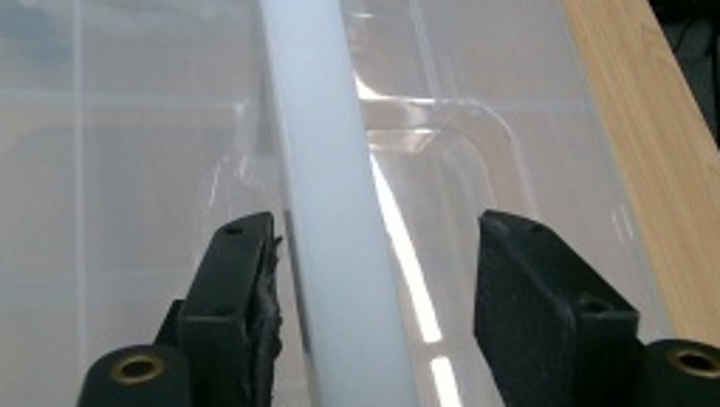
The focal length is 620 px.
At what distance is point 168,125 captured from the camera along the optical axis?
308mm

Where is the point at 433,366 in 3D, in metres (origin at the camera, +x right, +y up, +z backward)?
(0.037, -0.082, -0.312)

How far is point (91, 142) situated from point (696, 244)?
0.380 m

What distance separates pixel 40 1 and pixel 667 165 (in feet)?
1.333

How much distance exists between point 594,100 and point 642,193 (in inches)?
2.83

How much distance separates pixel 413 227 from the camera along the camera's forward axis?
0.341 meters

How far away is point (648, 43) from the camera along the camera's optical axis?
1.600ft

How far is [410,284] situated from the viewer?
0.327 m

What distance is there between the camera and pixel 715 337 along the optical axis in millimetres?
393

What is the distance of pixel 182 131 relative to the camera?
31.0 cm

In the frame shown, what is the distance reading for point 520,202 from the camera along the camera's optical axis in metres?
0.375

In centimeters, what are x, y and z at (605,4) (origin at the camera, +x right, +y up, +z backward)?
(19.0, 15.4, -48.9)

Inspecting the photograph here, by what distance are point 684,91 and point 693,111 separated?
1.7cm

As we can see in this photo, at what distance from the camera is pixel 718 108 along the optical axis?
1507mm

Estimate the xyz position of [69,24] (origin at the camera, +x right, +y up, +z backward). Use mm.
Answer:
(-146, 90, -302)

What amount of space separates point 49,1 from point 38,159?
84mm

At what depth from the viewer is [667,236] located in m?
0.414
